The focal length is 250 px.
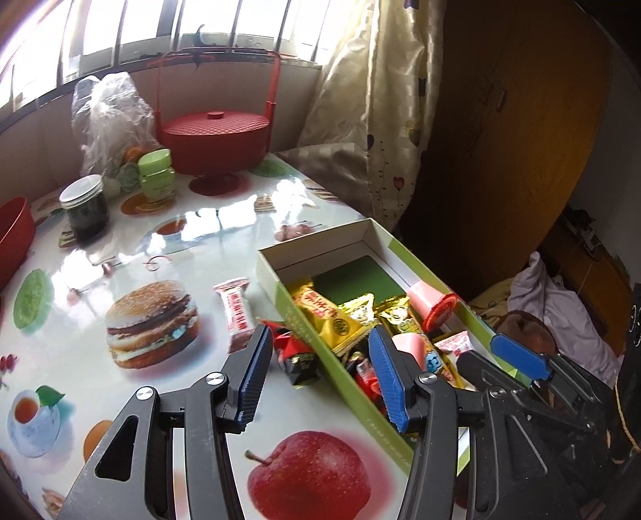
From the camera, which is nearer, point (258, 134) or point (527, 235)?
point (258, 134)

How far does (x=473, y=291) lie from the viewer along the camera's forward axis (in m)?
0.88

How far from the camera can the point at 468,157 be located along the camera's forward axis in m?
0.69

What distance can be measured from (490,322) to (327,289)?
746mm

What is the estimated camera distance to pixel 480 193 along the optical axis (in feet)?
2.36

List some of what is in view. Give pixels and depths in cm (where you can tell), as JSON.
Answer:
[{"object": "curtain", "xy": [372, 100], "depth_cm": 52.1}, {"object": "plastic bag", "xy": [108, 120]}, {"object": "yellow packet", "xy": [324, 316], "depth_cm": 18.8}, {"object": "dark jar", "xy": [86, 208]}, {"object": "green jar", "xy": [156, 174], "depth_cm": 26.6}, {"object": "red lidded basket", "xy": [214, 138], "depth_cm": 32.3}]

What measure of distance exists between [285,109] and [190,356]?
2.255 ft

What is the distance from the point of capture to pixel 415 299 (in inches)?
8.95

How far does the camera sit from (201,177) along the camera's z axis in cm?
35.5

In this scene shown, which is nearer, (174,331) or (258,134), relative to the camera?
(174,331)

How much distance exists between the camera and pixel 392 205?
2.144ft

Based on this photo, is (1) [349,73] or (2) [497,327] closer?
(1) [349,73]

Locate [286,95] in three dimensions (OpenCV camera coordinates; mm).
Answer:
(-90, -496, 575)

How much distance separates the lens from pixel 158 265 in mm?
218

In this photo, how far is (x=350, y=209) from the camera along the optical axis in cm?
36.0

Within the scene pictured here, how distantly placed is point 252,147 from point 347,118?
1.331ft

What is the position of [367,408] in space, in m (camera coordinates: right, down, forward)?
(0.033, 0.092, 0.142)

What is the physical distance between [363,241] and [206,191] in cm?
23.8
